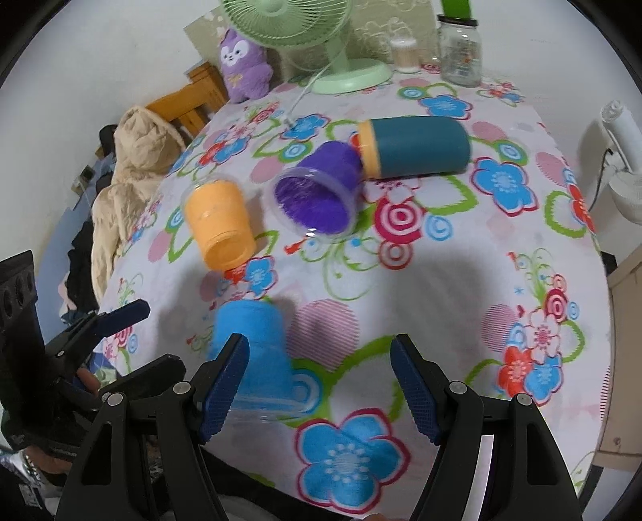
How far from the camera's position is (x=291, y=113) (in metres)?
0.371

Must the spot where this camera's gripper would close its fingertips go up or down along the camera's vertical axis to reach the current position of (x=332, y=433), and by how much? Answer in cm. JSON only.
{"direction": "down", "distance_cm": 8.1}

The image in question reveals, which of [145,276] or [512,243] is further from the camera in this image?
[145,276]

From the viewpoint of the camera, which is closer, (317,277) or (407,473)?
(407,473)

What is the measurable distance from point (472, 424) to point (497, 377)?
0.120m

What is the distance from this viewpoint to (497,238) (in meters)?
0.174

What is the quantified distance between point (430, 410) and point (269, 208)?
25.2 cm

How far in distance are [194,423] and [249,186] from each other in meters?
0.297

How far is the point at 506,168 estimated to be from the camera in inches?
7.79

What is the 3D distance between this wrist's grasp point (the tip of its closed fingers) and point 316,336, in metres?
0.063

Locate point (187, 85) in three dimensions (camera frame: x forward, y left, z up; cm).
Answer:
(49.4, 38.8, 56.0)

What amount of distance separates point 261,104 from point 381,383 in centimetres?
55.7

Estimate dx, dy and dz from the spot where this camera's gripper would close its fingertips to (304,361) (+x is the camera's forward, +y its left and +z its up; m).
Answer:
(0.056, 0.012, -0.032)

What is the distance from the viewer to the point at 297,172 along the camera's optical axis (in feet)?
0.554

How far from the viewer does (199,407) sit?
6.5cm

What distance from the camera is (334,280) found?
0.207 meters

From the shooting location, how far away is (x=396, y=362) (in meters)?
0.107

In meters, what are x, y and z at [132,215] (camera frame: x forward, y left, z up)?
(0.485, 0.473, 0.151)

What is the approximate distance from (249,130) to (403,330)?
16.45 inches

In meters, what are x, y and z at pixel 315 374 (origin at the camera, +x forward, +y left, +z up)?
(0.178, 0.003, -0.076)

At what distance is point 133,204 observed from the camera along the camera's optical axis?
1.646 ft

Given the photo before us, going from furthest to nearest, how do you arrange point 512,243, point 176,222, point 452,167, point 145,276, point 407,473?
1. point 176,222
2. point 145,276
3. point 452,167
4. point 512,243
5. point 407,473

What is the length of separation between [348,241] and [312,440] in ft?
0.558

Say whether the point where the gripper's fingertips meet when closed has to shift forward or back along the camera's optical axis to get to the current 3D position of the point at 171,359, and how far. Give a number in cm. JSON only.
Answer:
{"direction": "back", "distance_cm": 2.1}

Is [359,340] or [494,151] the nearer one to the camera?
[359,340]

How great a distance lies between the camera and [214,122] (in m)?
0.478

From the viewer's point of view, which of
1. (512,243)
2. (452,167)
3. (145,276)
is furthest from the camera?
(145,276)
